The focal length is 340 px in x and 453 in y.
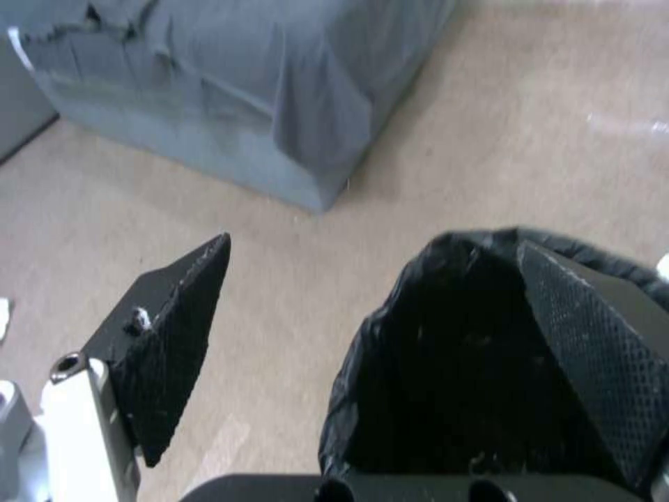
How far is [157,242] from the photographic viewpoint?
0.805 m

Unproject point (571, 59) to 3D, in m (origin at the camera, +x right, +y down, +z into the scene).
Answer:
(0.517, -0.320, 0.739)

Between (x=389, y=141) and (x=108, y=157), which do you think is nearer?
(x=389, y=141)

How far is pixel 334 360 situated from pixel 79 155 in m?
1.187

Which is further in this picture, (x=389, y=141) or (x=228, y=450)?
(x=389, y=141)

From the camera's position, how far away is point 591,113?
642mm

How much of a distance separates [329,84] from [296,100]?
0.053m

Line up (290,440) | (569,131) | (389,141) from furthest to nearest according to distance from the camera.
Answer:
(389,141) → (569,131) → (290,440)

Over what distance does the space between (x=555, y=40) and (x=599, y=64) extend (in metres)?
0.121

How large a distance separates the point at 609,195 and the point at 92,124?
1.499m

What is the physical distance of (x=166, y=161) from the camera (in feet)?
3.267

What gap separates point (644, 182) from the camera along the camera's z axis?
53.5 cm

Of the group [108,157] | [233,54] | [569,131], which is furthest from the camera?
[108,157]

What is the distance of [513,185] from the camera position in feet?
1.971

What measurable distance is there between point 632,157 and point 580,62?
250 mm

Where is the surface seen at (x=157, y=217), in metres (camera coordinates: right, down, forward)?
(-0.446, -0.071, 0.857)

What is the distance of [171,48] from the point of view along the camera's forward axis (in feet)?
1.990

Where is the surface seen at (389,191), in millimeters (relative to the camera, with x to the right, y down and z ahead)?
(110, -95, 680)

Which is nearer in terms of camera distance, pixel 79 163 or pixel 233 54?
pixel 233 54

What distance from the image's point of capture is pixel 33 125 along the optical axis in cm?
139.6

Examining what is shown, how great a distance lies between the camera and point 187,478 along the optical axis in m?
0.487

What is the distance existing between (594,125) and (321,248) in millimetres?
531

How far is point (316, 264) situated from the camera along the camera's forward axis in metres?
0.634
